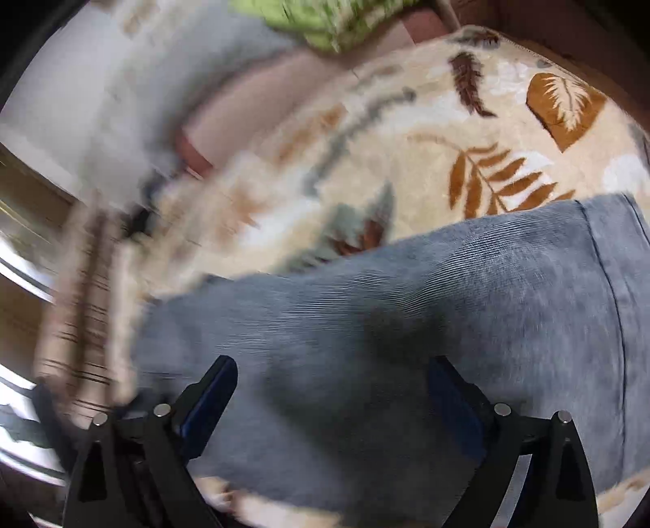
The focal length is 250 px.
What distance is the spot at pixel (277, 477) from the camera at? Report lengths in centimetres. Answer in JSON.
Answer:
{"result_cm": 14.6}
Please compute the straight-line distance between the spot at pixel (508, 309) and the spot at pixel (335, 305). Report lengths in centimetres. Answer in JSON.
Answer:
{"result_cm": 11.4}
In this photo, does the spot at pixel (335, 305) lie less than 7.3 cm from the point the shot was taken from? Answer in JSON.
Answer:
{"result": false}
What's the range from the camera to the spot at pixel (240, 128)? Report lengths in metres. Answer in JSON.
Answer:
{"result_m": 0.520}
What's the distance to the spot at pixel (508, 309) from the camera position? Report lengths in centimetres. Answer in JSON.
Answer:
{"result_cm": 10.9}
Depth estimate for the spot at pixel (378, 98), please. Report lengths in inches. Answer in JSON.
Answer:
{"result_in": 11.5}
